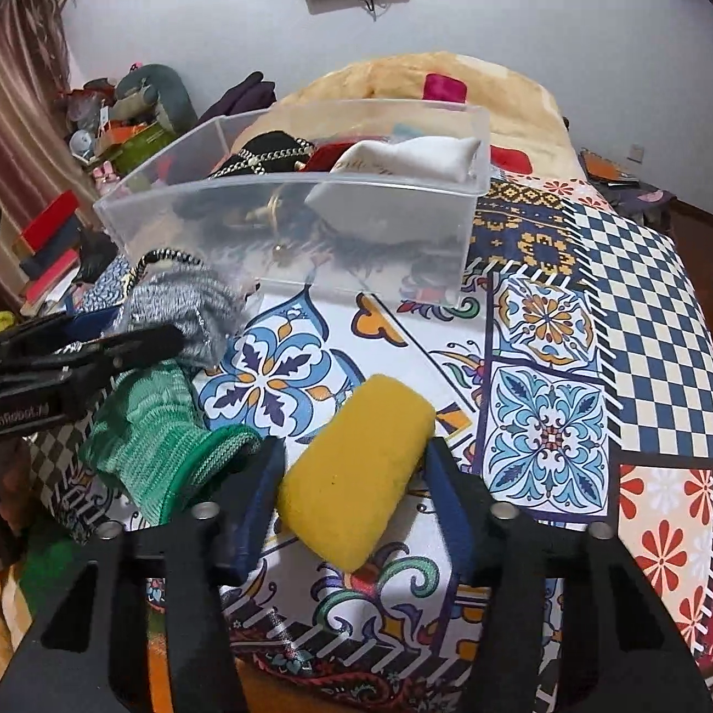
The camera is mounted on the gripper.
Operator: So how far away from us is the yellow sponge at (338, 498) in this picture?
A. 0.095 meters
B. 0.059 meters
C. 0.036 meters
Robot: A
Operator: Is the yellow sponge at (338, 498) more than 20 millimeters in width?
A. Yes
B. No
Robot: A
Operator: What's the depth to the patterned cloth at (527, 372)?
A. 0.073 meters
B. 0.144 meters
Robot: B
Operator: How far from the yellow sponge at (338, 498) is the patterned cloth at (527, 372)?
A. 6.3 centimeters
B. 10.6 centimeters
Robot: B
